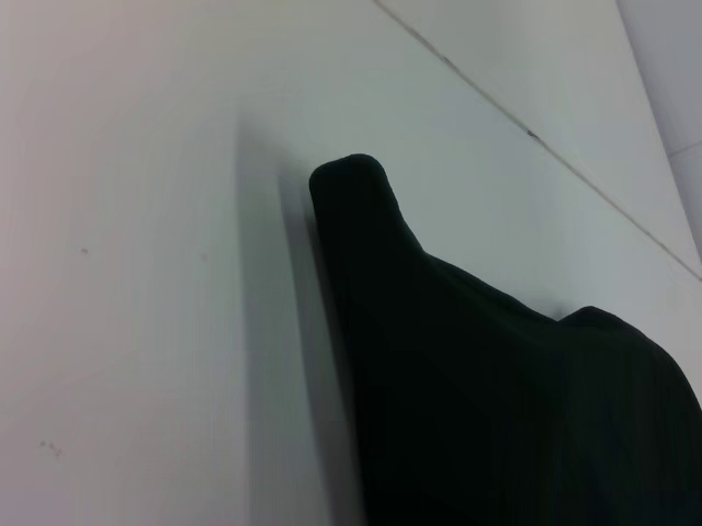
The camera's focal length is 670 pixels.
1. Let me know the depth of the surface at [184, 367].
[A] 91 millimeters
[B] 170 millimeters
[B] 170 millimeters
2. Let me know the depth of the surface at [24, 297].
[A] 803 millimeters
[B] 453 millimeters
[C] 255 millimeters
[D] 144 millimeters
[D] 144 millimeters
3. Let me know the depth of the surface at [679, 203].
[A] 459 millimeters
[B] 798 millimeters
[B] 798 millimeters
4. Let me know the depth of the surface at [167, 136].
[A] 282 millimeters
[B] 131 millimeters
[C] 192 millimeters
[C] 192 millimeters
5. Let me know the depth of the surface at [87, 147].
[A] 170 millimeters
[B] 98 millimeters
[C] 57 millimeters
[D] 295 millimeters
[A] 170 millimeters
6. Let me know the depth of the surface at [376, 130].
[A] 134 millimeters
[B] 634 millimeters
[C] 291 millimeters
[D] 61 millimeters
[C] 291 millimeters
